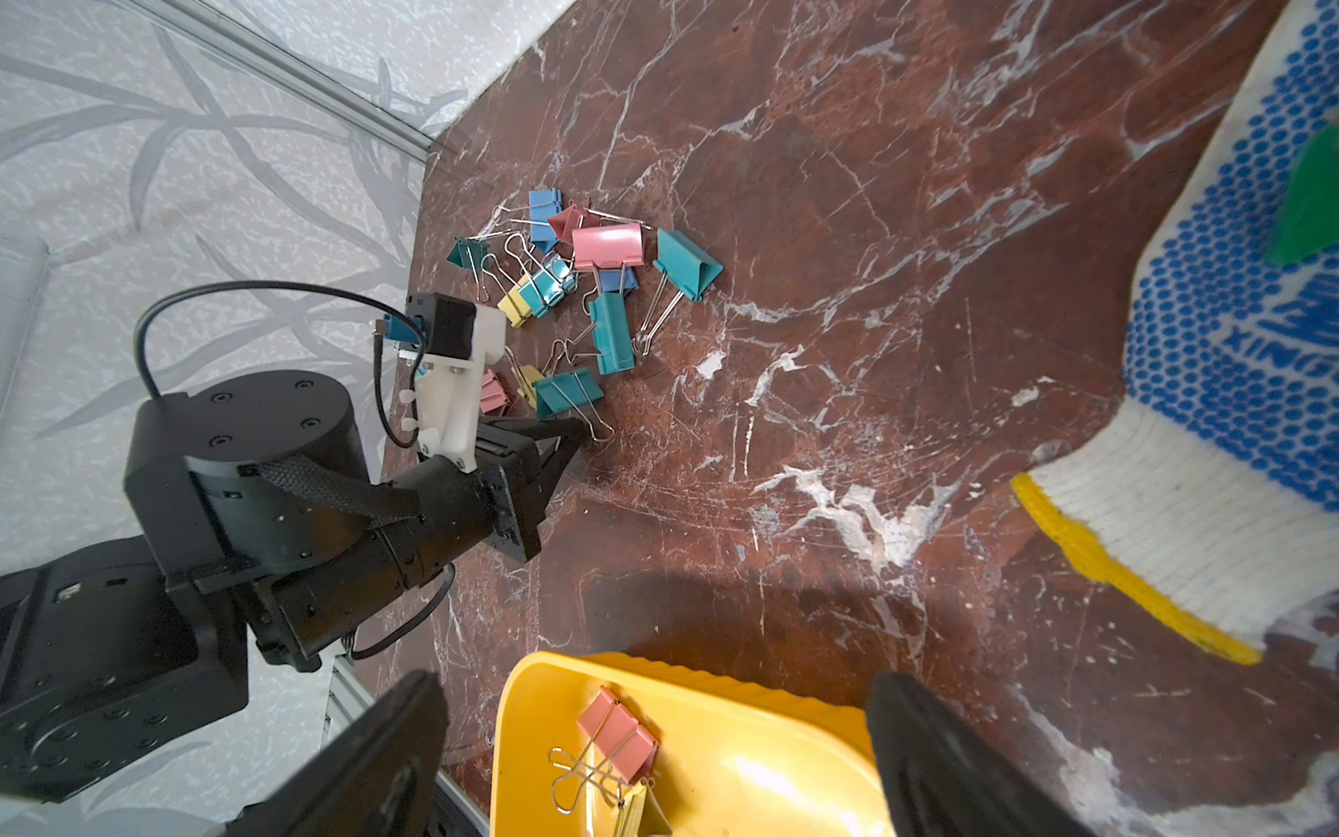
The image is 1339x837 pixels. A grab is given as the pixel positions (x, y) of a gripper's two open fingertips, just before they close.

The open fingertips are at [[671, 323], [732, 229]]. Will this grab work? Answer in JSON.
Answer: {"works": true}

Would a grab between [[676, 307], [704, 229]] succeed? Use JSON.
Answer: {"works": true}

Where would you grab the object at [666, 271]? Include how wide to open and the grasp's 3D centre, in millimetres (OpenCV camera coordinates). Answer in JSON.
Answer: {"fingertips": [[660, 310], [715, 219]], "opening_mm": 65, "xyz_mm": [23, -96, 315]}

